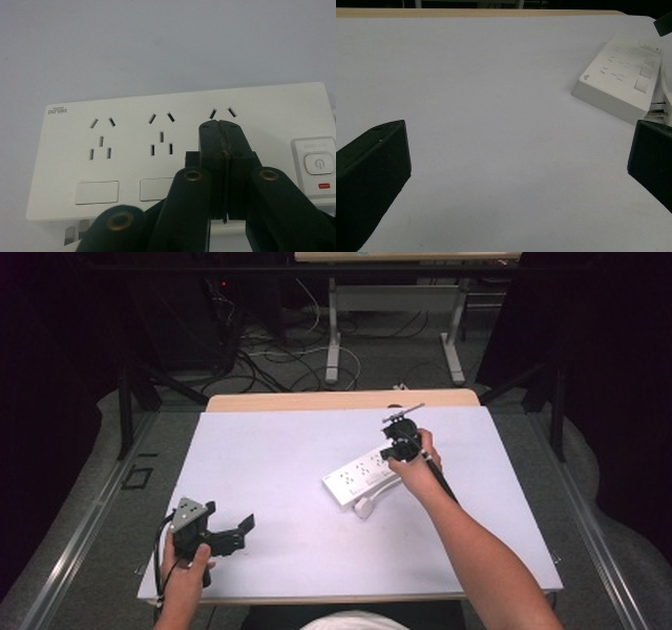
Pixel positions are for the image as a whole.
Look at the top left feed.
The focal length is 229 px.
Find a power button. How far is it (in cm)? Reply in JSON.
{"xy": [318, 162], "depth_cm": 14.5}
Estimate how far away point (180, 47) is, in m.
0.21
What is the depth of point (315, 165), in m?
0.14
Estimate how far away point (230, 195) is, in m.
0.08
